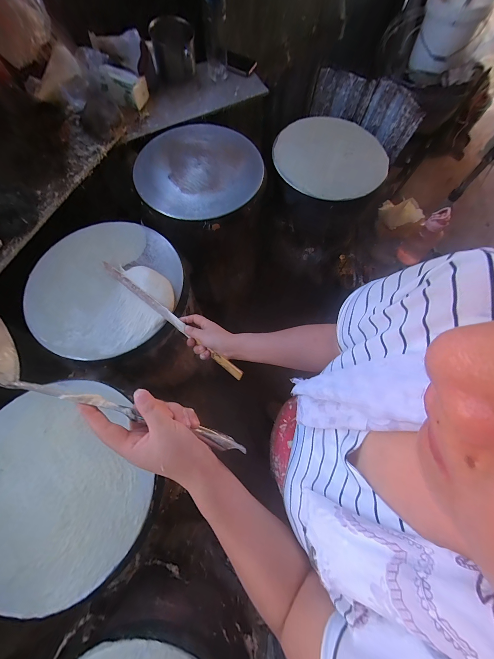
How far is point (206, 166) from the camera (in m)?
0.691
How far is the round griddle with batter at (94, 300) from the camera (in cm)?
58.4
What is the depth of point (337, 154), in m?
0.742
